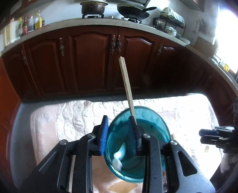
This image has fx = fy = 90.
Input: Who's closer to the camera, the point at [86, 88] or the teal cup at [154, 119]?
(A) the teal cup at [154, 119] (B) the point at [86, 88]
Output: A
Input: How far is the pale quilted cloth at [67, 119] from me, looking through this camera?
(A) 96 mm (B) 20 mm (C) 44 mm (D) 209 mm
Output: D
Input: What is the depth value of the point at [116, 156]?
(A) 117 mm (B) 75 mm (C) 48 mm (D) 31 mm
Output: A
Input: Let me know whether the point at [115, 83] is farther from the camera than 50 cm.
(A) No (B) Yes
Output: B
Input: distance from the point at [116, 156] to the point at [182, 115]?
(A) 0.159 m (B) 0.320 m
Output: B
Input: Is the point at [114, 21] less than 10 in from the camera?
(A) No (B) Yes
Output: A
